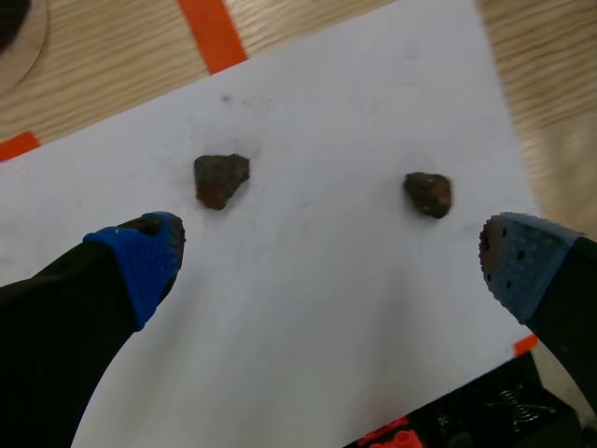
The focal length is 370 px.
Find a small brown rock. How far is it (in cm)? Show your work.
Location: (220, 175)
Edge pixels: (221, 156), (224, 207)
Apparent size = sqrt((224 - 221)**2 + (207 - 156)**2) = 51 px
Real size ~ 2.3 cm
Distance = focal length * real size / apparent size = 370 * 2.3 / 51 = 16.7 cm
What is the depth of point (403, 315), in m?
0.20
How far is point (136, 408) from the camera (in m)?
0.18
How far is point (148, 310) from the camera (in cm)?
9.7
